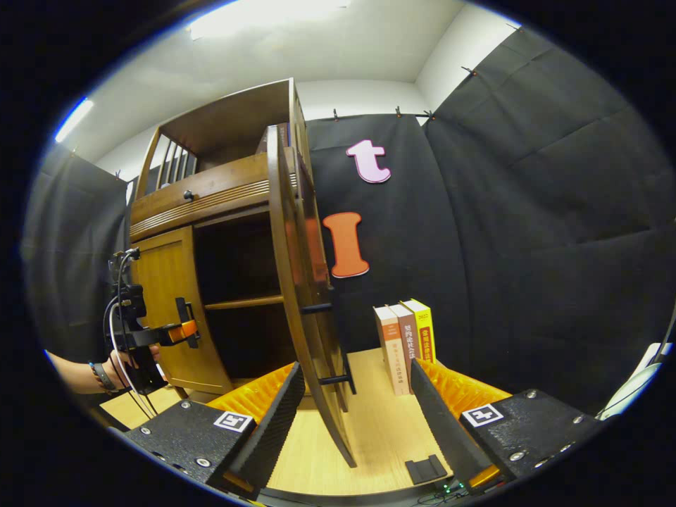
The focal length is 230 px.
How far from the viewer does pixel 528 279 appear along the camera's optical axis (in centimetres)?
63.7

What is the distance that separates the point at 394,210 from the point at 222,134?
3.116 feet

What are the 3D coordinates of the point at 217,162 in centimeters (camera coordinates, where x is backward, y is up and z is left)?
(-94.4, 53.0, 62.2)

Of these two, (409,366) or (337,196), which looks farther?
(337,196)

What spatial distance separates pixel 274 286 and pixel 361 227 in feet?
1.64

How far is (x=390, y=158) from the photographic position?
109.4 centimetres

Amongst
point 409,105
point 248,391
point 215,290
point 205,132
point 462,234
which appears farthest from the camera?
point 409,105

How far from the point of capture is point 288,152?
0.50 m

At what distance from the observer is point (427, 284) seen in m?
0.99

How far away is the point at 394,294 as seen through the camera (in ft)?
3.27

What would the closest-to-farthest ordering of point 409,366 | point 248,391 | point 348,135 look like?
point 248,391 < point 409,366 < point 348,135

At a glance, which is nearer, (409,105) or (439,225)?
(439,225)

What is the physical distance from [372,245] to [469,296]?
1.892ft

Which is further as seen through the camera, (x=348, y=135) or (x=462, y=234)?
(x=348, y=135)

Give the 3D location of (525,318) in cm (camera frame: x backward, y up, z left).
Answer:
(-63.5, -29.7, -75.7)

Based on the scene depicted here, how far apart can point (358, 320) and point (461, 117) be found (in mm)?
1291

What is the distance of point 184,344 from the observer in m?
0.47

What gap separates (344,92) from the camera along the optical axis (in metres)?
1.43

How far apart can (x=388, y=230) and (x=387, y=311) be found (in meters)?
0.55

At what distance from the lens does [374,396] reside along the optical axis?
0.51 m

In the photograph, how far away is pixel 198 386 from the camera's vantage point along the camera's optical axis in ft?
1.48

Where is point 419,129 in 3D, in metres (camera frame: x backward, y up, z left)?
(-1.123, 0.880, -0.487)

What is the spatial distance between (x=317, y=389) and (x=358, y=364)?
697 mm
